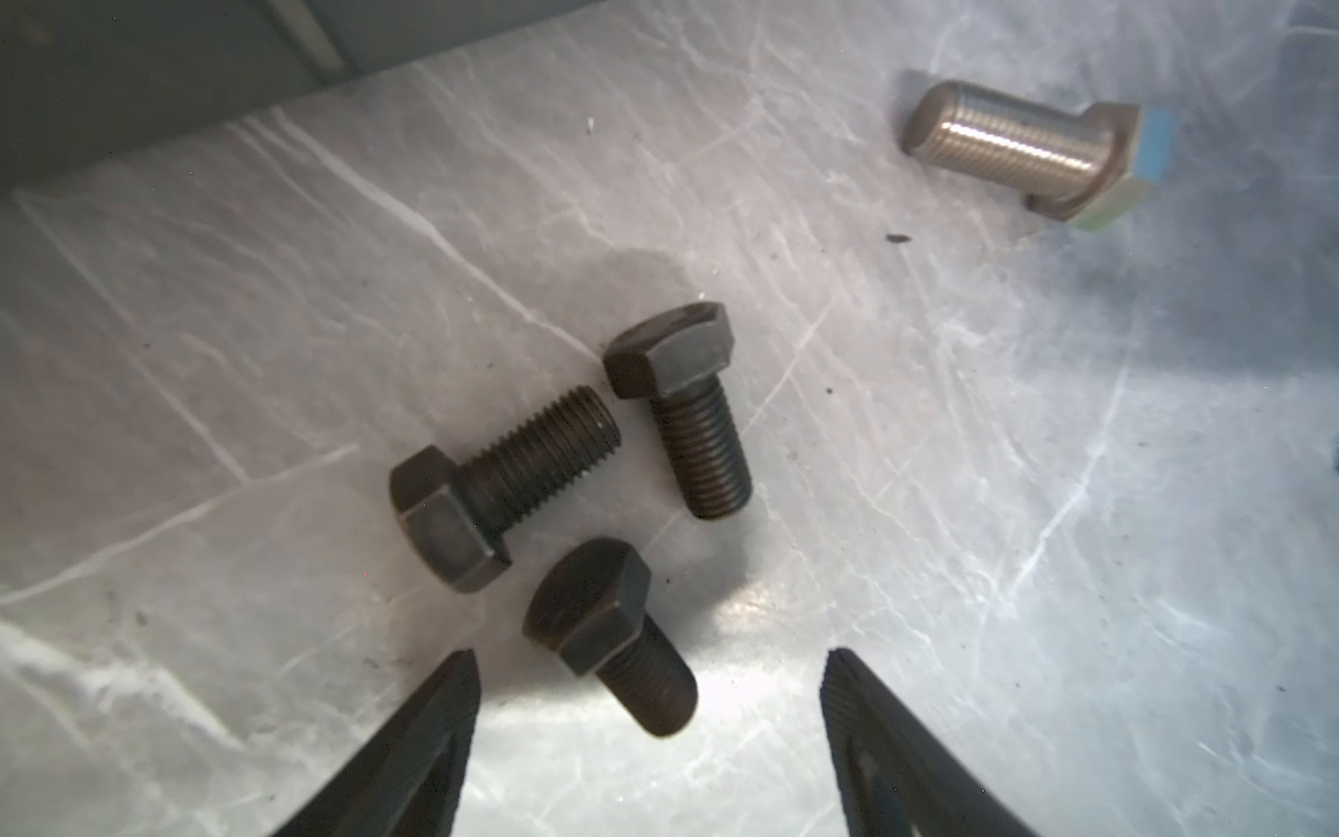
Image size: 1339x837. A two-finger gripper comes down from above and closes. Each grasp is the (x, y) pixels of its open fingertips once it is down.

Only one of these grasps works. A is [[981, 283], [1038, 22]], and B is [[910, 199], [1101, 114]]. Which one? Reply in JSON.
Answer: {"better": "A", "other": "slips"}

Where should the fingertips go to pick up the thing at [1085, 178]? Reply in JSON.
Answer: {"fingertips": [[981, 241], [1024, 59]]}

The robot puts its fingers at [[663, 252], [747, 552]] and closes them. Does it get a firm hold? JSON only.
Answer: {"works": true}

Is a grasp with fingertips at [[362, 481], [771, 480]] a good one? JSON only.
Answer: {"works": true}

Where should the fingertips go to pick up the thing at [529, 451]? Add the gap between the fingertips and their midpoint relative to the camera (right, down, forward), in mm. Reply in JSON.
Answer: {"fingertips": [[416, 568], [760, 340]], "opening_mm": 85, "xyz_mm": [-12, 8, 100]}

